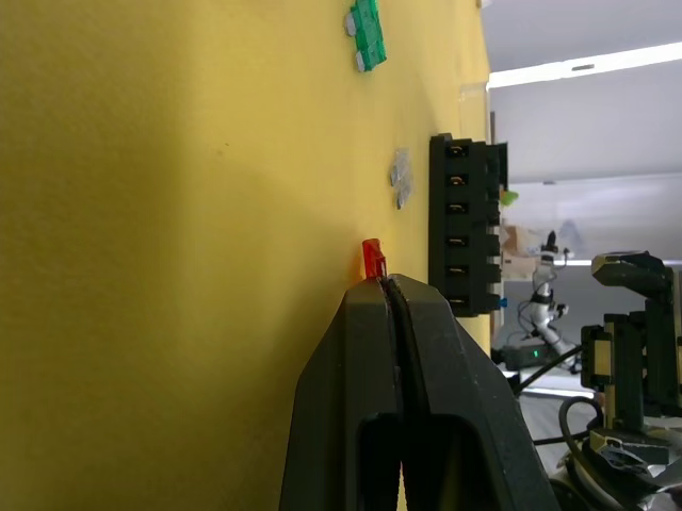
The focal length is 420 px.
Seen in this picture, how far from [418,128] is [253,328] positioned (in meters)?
0.14

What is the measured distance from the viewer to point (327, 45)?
3.90 inches

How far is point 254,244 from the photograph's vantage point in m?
0.07

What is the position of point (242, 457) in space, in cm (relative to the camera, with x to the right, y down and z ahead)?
(-1.5, 3.4, 6.7)

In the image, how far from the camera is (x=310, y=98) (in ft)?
0.30

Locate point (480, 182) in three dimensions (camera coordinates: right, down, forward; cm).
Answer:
(7.4, -3.5, 20.7)

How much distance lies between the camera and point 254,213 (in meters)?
0.07

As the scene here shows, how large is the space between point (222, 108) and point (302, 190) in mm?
26

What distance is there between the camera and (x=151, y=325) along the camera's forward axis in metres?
0.05

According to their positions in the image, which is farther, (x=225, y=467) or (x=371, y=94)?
(x=371, y=94)

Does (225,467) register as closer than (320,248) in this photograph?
Yes

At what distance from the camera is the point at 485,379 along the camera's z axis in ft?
0.20

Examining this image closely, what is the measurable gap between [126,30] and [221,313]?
0.04m

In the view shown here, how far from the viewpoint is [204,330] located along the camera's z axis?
0.199 feet

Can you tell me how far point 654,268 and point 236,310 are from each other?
0.23m

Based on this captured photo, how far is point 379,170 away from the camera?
13.4 cm

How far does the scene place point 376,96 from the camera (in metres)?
0.13

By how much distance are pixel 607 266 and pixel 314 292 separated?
7.67 inches

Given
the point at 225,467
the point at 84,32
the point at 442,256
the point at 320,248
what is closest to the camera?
the point at 84,32

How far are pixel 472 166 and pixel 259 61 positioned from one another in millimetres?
159

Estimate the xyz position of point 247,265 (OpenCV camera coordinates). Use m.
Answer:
(-0.014, 0.002, 0.069)

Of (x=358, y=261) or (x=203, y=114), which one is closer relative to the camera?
(x=203, y=114)

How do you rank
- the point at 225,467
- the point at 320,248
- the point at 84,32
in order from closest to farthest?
the point at 84,32 < the point at 225,467 < the point at 320,248
